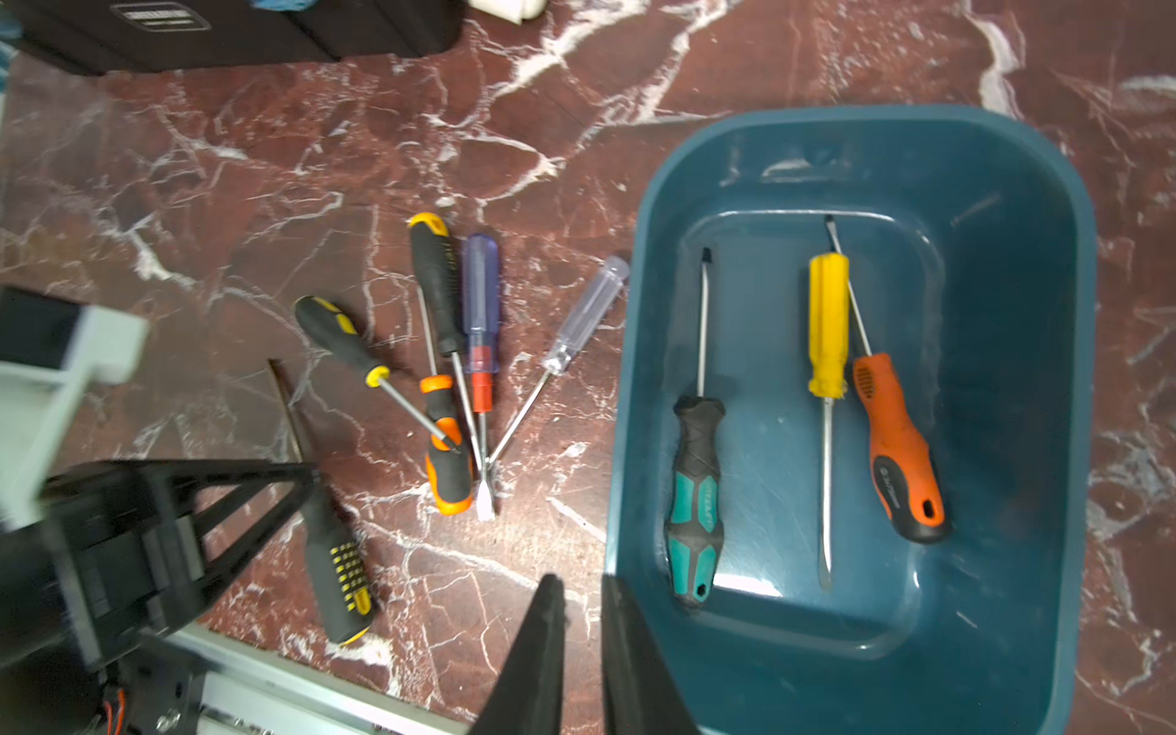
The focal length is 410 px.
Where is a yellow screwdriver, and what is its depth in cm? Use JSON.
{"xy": [827, 266], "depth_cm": 20.7}
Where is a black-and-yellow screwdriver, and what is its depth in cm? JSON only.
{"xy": [324, 323], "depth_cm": 27.2}
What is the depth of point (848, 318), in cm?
21.9
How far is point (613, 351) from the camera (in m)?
0.250
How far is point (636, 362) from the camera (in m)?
0.185
